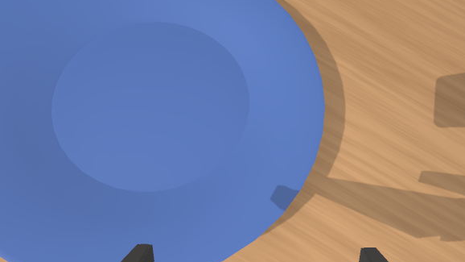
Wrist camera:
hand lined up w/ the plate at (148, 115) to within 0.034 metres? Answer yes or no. no
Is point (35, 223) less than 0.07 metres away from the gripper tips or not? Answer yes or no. no
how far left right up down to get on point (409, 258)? right by 0.093 metres, then down by 0.059 metres
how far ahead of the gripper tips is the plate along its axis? 0.091 metres
